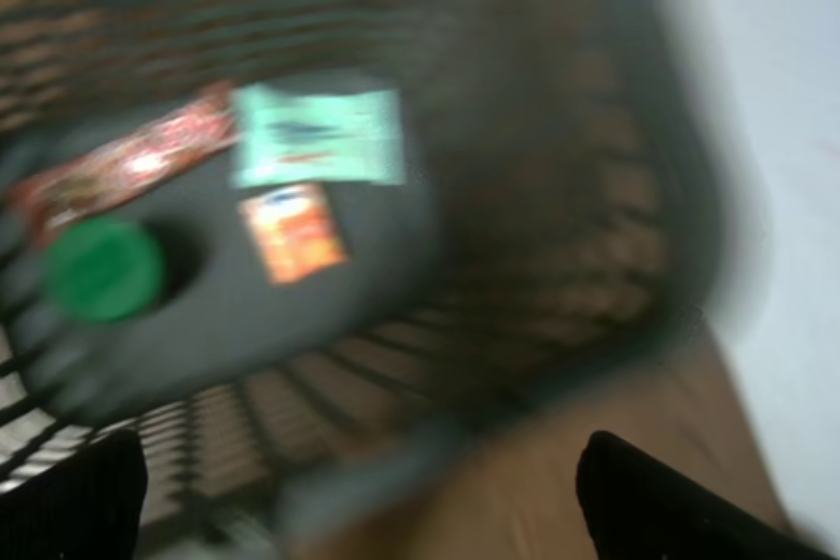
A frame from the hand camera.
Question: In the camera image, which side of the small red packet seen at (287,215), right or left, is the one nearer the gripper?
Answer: Right

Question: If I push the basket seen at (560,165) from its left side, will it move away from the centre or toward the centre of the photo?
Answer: Away from the centre

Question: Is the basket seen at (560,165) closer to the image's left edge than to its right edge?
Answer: No

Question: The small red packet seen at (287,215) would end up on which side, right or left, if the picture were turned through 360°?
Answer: Left

